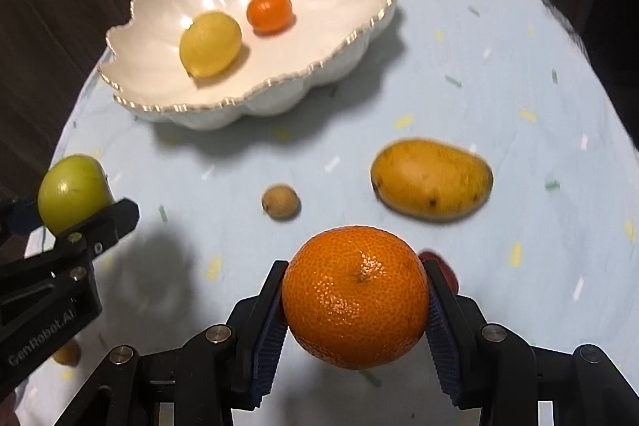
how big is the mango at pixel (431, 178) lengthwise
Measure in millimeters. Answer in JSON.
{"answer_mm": 73}

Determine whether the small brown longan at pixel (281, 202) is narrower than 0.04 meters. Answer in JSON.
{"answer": true}

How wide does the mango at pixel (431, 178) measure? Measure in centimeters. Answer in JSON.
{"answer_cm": 4.8}

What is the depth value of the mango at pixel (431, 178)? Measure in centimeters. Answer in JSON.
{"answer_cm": 18.9}

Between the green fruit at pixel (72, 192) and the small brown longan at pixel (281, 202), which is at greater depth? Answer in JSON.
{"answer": "small brown longan"}

